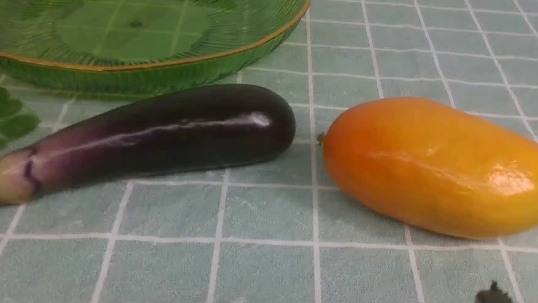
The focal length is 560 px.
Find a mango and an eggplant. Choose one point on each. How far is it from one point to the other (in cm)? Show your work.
Mango: pixel (443, 167), depth ~ 26.1 cm
Eggplant: pixel (164, 130), depth ~ 28.6 cm
Gap across the image ~ 13.9 cm
Depth gap = 28.6 - 26.1 = 2.5 cm
Total distance = sqrt(gap across the image**2 + depth gap**2) = sqrt(13.9**2 + 2.5**2) = 14.1 cm
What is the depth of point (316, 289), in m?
0.261
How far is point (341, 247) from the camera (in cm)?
28.1
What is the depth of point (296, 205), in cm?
29.9
